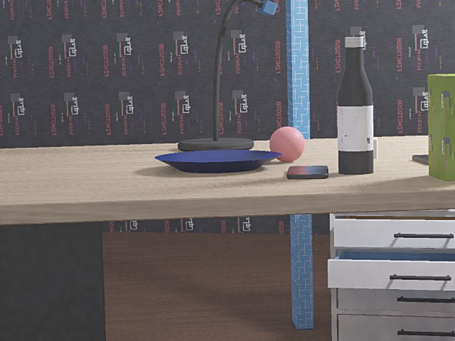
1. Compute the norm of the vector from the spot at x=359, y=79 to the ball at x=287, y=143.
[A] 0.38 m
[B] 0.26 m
[B] 0.26 m
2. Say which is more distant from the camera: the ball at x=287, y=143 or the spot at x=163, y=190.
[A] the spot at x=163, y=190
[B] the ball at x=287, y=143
[B] the ball at x=287, y=143
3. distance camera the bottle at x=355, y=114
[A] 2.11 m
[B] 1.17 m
[A] 2.11 m
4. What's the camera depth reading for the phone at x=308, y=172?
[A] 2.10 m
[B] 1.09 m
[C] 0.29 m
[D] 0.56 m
[A] 2.10 m
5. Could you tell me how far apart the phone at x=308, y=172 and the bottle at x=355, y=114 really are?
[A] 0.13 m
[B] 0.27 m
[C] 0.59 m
[A] 0.13 m
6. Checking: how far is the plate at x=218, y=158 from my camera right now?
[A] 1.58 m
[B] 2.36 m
[B] 2.36 m
